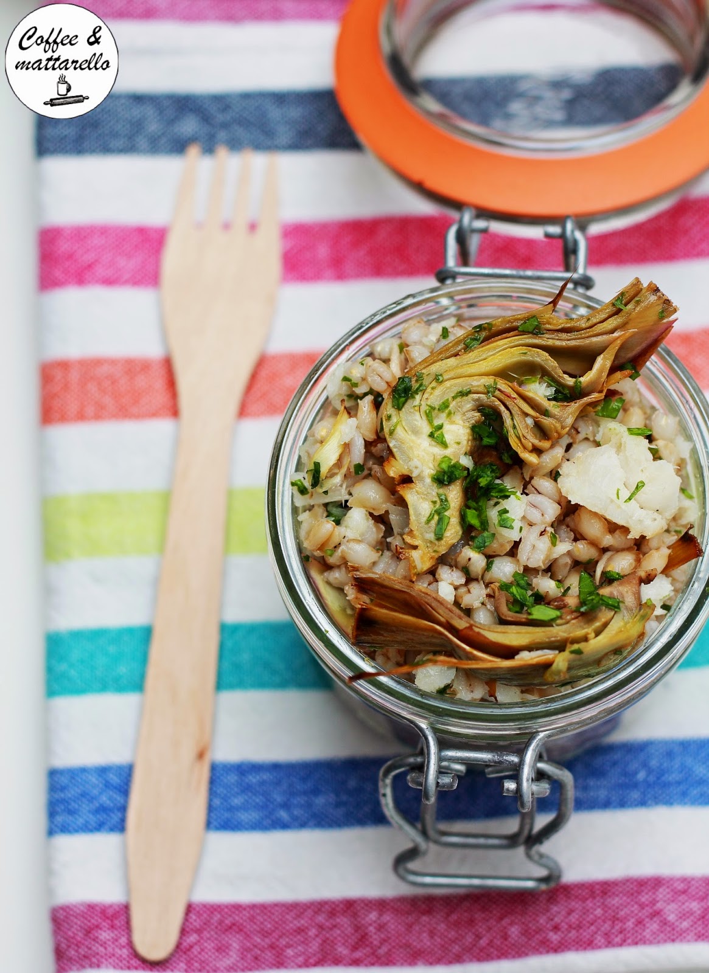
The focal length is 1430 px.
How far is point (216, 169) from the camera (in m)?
0.318
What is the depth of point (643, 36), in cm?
33.3
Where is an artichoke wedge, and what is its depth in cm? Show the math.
Position in the image: (496, 642)
Opposite edges: (355, 622), (639, 640)
Span in pixels = √((639 − 355)² + (640 − 622)²) = 285 px
True span ≈ 4.6 cm
Distance from the camera = focal length × true span / span in pixels = 1430 × 4.6 / 285 = 23.1 cm
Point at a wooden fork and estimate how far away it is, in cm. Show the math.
Position in the image: (196, 530)
Opposite edges: (155, 956), (225, 151)
Span in pixels = √((225 − 155)² + (956 − 151)²) = 808 px
True span ≈ 17.0 cm
Distance from the camera = focal length × true span / span in pixels = 1430 × 17.0 / 808 = 30.1 cm
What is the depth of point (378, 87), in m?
0.309
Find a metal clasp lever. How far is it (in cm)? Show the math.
Position in the image: (446, 778)
Opposite edges: (382, 804), (567, 820)
Span in pixels = √((567 − 382)² + (820 − 804)²) = 186 px
True span ≈ 3.3 cm
Distance from the camera = focal length × true span / span in pixels = 1430 × 3.3 / 186 = 25.4 cm
